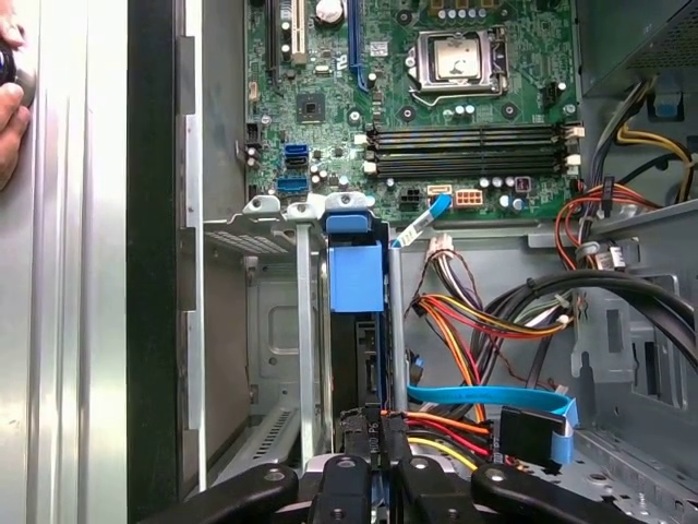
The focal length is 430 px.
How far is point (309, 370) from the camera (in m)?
0.18
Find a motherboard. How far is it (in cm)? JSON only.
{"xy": [404, 103], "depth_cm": 32.4}
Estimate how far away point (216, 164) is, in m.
0.27
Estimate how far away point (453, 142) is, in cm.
31.7
